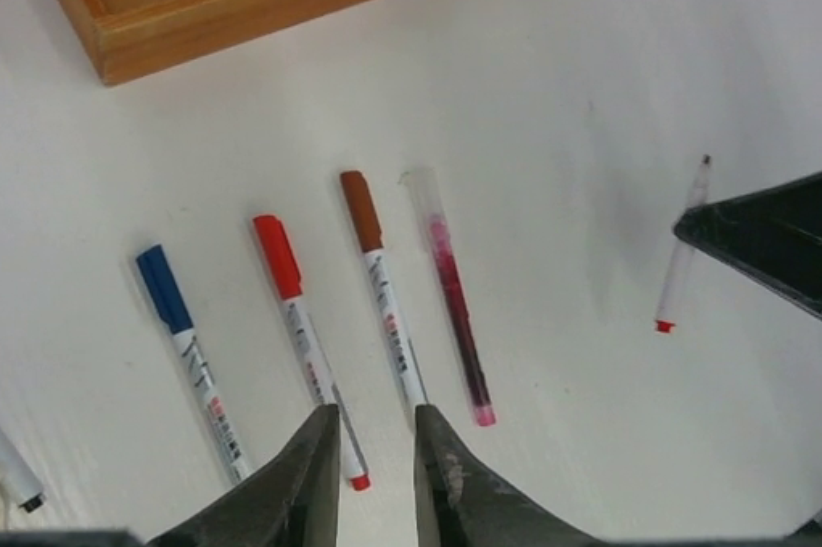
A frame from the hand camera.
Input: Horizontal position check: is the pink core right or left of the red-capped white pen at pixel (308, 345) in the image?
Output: right
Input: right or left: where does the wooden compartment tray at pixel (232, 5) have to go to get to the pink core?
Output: right
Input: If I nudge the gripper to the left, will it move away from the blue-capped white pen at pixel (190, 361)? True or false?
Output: false
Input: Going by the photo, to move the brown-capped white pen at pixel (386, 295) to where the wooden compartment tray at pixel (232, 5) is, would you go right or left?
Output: left
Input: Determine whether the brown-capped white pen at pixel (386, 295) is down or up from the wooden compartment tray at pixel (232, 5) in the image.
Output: down
